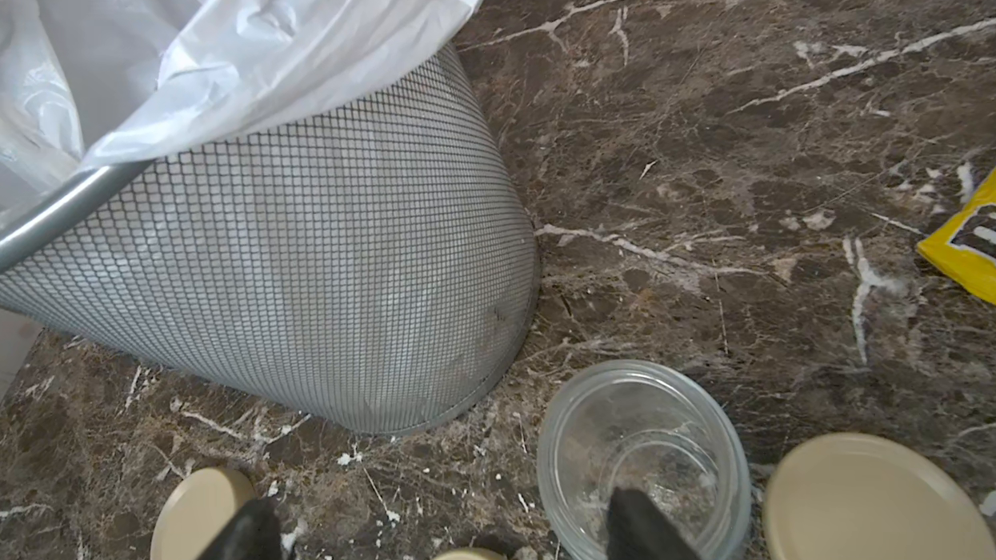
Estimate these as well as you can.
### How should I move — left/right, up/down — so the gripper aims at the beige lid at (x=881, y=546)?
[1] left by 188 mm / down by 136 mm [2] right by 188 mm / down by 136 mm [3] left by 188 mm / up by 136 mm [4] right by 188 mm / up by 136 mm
[2]

